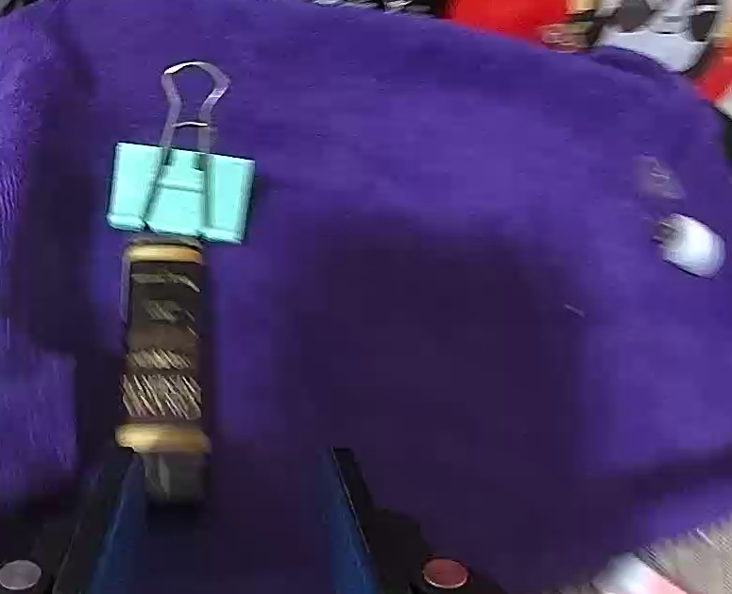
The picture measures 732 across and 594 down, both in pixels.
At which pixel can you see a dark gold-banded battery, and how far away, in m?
(167, 365), 0.144 m

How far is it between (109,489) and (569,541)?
0.144 meters

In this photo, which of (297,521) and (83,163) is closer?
(297,521)

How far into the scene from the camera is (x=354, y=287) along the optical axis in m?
0.187

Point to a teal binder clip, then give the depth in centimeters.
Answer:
[181,197], 17.0 centimeters

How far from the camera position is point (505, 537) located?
163 mm

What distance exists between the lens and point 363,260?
0.194 metres

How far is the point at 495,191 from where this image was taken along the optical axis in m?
0.234

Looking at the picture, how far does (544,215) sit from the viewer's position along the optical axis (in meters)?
0.237

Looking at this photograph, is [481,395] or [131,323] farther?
[481,395]

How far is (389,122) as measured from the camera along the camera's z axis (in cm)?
23.3

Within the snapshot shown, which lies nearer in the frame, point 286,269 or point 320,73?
point 286,269

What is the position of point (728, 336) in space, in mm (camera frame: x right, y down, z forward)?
(184, 17, 249)

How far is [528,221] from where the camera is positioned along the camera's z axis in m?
0.232

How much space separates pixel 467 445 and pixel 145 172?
0.424 ft

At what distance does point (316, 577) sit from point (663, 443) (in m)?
0.145

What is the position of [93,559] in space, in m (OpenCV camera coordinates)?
(-0.038, 0.039, 0.072)

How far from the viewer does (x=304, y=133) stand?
0.216m

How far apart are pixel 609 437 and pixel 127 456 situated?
165mm
